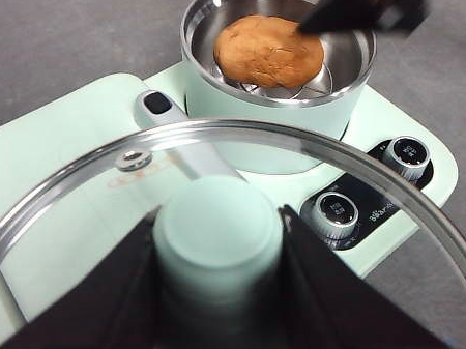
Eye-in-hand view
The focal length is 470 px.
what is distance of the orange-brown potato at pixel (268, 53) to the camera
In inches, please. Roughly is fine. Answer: From the lens, the orange-brown potato at pixel (268, 53) is about 15 inches away.
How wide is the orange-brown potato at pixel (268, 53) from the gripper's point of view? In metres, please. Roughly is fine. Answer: The orange-brown potato at pixel (268, 53) measures 0.09 metres across.
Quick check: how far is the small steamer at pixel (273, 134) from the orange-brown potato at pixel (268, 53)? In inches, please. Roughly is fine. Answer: The distance of the small steamer at pixel (273, 134) from the orange-brown potato at pixel (268, 53) is about 8 inches.
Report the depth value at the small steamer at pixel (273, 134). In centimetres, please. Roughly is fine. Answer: The range from the camera to the small steamer at pixel (273, 134) is 19 centimetres.
